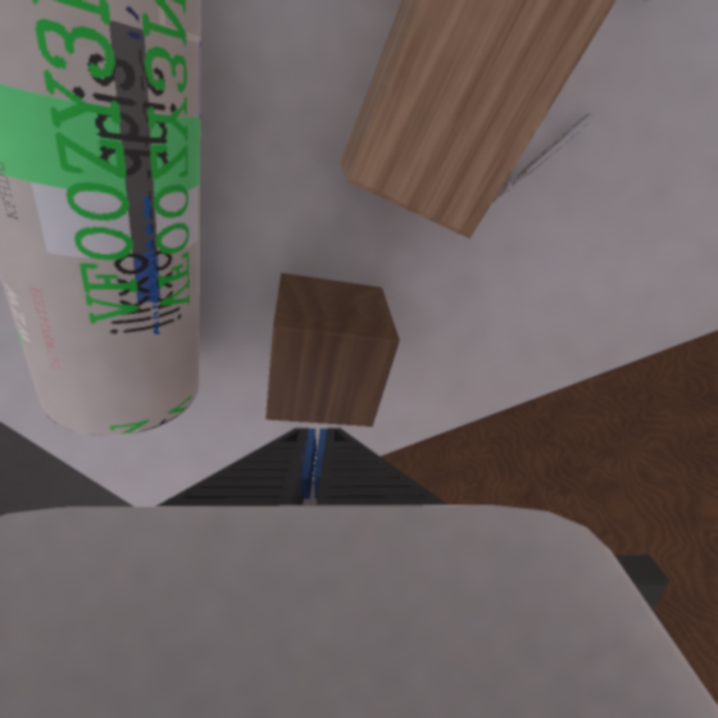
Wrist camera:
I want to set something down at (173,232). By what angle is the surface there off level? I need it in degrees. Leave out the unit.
61

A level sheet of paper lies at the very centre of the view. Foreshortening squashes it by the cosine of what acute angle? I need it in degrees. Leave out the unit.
37

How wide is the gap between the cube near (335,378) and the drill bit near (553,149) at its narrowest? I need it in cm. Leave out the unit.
3.7

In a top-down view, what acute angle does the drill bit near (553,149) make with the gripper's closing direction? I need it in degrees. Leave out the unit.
43

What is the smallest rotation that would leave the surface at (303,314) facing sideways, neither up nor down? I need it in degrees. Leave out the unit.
0

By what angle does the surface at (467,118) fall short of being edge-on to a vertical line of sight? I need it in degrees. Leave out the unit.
90

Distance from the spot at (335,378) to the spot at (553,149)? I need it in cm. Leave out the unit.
11.4

